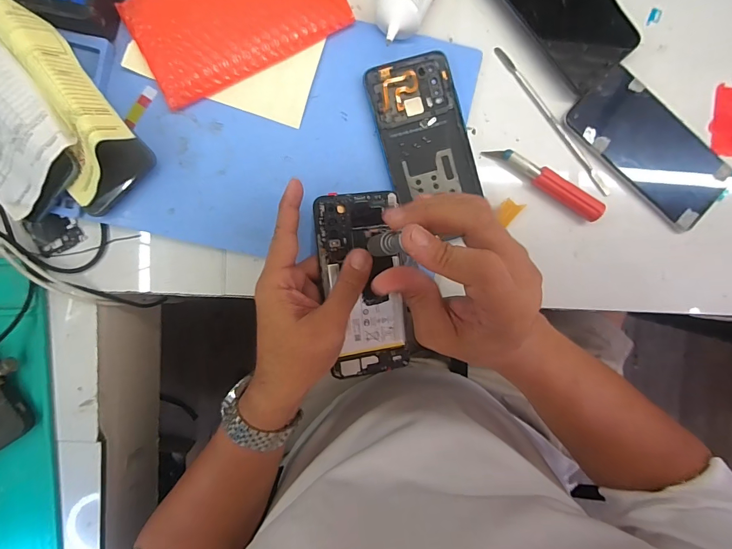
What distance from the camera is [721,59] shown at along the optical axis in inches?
14.13

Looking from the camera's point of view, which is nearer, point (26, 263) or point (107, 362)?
point (26, 263)

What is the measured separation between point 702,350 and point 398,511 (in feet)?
4.332

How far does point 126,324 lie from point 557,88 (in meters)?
0.472

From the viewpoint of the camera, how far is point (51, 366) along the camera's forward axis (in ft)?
1.116

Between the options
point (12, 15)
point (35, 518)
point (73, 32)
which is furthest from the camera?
point (35, 518)

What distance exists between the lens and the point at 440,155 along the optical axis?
0.340 metres

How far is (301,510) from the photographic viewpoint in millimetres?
280

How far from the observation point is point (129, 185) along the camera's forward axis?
1.054ft

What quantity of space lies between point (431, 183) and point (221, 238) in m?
0.194

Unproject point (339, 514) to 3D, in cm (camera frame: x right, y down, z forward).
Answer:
(-1.9, 17.1, 27.1)

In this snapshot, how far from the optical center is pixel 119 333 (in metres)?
0.372

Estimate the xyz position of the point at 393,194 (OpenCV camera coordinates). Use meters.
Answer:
(0.024, -0.067, 0.321)

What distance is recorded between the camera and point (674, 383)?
118.0 centimetres

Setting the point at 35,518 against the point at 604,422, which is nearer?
the point at 604,422

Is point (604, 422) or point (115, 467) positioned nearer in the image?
point (604, 422)

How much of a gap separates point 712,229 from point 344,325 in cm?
36.3

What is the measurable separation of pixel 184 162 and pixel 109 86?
0.281 ft

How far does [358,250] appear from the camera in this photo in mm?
291

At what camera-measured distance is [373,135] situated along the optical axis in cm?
33.7

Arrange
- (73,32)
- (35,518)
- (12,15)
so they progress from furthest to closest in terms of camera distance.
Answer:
(35,518) → (73,32) → (12,15)

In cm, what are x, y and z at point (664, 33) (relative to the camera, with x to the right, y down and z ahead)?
(27.8, -22.5, 35.5)

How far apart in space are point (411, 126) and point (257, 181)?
0.145 metres
